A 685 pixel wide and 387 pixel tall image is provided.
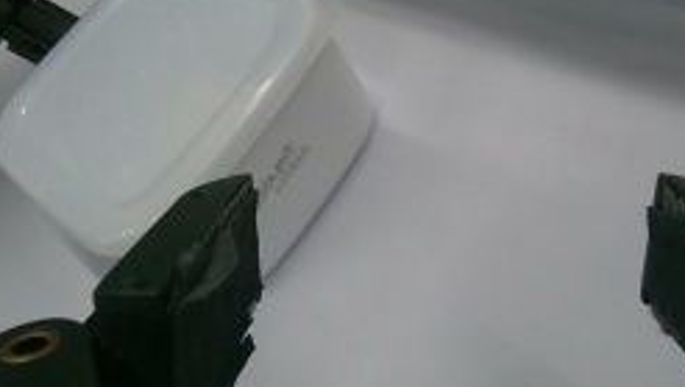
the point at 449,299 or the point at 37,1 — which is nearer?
the point at 449,299

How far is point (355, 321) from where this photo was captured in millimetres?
212

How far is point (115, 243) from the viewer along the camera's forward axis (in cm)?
18.7

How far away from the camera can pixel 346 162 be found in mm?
239

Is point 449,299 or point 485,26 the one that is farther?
point 485,26

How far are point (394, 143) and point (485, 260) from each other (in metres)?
0.065

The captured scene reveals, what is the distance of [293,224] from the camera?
0.231 meters

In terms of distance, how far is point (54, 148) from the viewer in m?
0.226

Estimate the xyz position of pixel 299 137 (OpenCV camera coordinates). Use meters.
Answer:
(-0.014, -0.019, 0.212)

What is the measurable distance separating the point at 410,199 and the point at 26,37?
0.186 meters

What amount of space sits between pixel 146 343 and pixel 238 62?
0.146 meters

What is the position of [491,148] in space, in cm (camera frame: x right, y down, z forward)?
(5.6, -1.7, 22.0)

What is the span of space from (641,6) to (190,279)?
212mm

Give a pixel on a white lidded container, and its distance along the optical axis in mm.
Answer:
(174, 98), 209 mm

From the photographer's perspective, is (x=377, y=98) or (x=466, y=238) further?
(x=377, y=98)

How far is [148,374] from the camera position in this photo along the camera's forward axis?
0.236ft

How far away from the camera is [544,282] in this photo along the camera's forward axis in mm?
188

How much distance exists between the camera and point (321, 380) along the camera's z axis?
0.678ft
